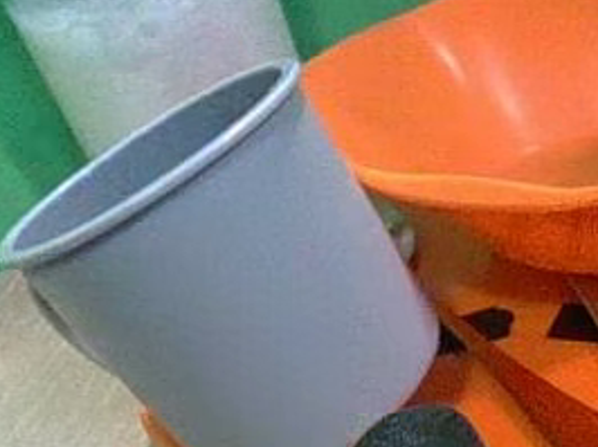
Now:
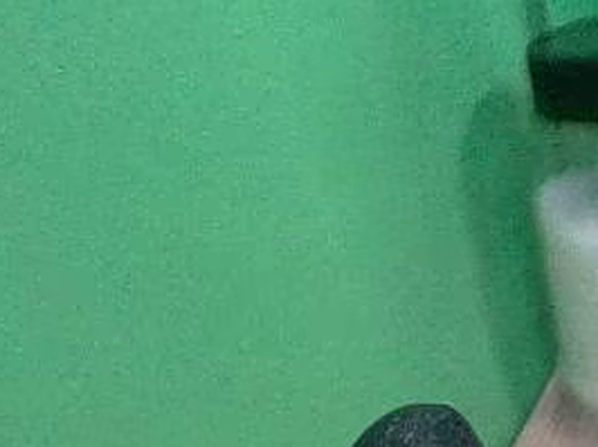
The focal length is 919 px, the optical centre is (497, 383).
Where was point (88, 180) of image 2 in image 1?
out of view
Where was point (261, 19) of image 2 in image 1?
out of view
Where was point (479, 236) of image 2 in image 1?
out of view
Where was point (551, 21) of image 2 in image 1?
out of view
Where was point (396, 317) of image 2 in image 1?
out of view
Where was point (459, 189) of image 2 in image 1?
out of view
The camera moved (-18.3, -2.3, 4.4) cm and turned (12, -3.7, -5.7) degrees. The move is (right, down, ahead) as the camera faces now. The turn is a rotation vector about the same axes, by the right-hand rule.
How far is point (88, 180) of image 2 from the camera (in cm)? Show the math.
In image 1: out of view, so can't triangulate
Estimated depth ~ 20.5 cm
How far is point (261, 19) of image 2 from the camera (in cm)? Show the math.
In image 1: out of view, so can't triangulate
Estimated depth ~ 26.0 cm
